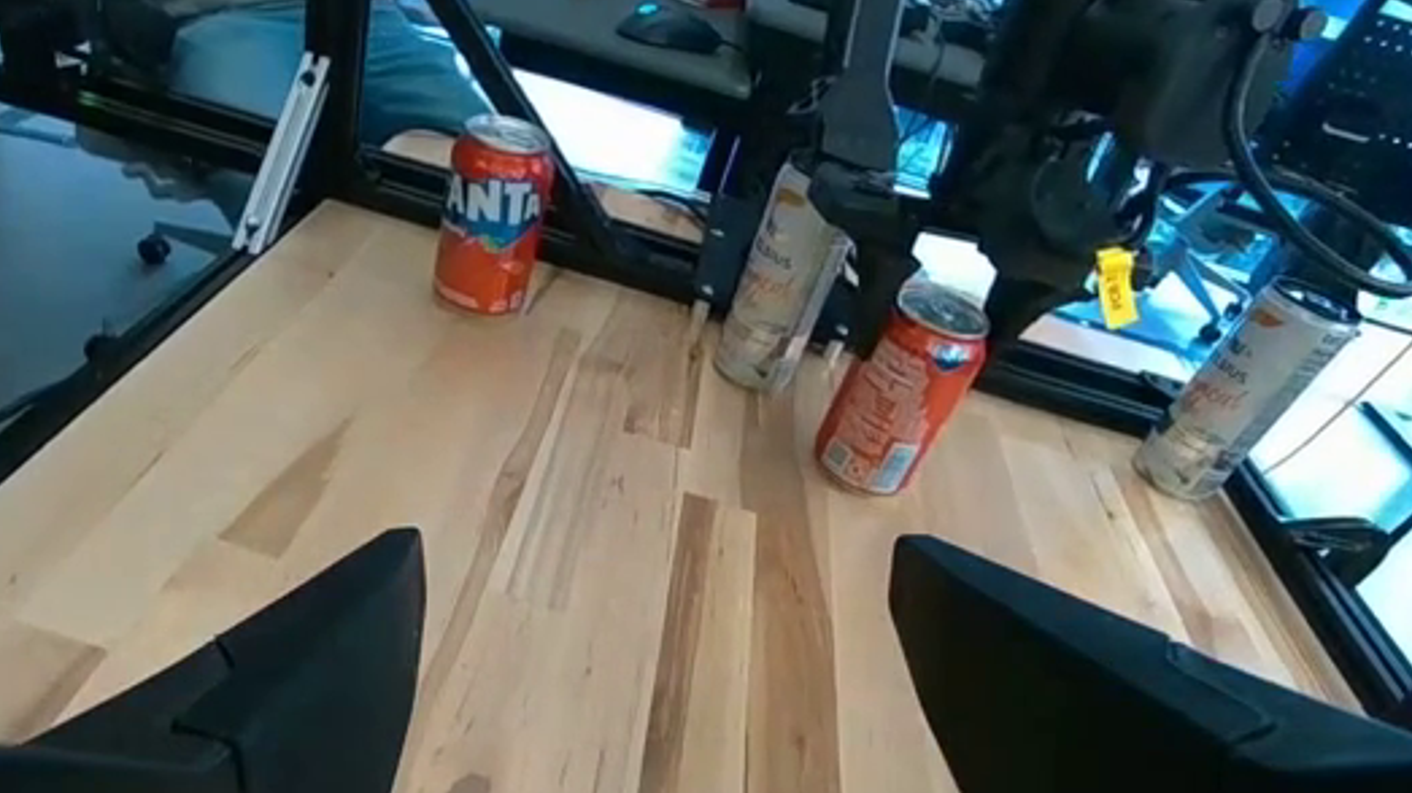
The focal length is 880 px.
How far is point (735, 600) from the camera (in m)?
0.454
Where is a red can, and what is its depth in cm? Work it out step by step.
Position in the image: (908, 384)
Edges: (839, 483), (964, 297)
Size in pixels = √((964 − 839)² + (483 − 297)²) = 224 px
Physical size ≈ 13.4 cm
Distance = focal length × physical size / size in pixels = 880 × 13.4 / 224 = 52.6 cm
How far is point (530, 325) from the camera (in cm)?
61.5
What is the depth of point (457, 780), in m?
0.343
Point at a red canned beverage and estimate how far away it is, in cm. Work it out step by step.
Position in the image: (500, 160)
Edges: (477, 312), (509, 121)
Size in pixels = √((509 − 477)² + (312 − 121)²) = 194 px
Physical size ≈ 12.6 cm
Distance = focal length × physical size / size in pixels = 880 × 12.6 / 194 = 57.2 cm
